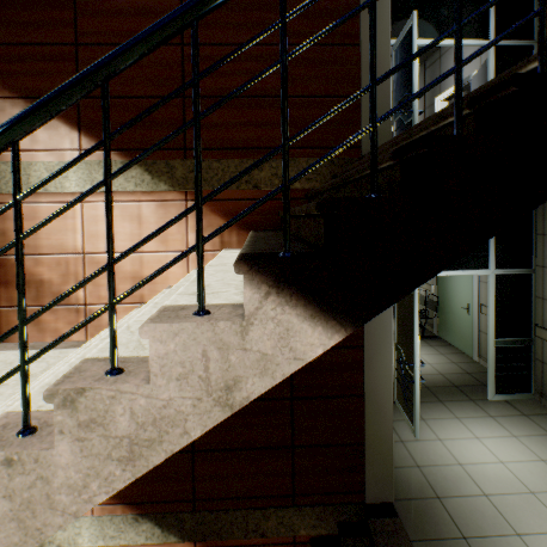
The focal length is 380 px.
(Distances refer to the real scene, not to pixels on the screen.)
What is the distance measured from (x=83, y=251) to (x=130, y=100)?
1530mm

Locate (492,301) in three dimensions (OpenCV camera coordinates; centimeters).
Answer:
(340, 40, 602)

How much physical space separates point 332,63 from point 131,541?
5.14 meters

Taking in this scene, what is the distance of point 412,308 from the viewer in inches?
203

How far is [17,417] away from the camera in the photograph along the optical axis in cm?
133

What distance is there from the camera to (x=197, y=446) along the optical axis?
13.3 ft

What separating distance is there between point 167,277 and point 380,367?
231 centimetres

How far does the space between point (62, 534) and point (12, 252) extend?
2.82m

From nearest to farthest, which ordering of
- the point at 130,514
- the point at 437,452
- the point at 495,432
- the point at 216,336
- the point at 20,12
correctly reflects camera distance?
the point at 216,336, the point at 20,12, the point at 130,514, the point at 437,452, the point at 495,432

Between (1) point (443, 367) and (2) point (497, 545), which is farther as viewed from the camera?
(1) point (443, 367)

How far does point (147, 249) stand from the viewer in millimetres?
3743

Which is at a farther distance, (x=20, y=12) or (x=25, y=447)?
(x=20, y=12)

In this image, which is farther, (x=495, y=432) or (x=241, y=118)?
(x=495, y=432)

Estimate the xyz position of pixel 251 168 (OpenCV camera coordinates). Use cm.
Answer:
(-7, -33, 114)

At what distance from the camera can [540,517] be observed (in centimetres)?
396

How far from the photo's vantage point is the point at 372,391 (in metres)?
4.02

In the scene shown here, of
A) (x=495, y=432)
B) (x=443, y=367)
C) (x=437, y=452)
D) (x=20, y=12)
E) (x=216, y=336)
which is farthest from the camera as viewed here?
(x=443, y=367)

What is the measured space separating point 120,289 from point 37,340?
939 millimetres

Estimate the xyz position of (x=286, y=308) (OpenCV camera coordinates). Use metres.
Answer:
(0.04, 0.09, 1.12)

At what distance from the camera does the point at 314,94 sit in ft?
11.8

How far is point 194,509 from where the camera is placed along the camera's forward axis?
164 inches

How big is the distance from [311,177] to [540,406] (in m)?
5.24

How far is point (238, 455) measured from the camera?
4.09 metres
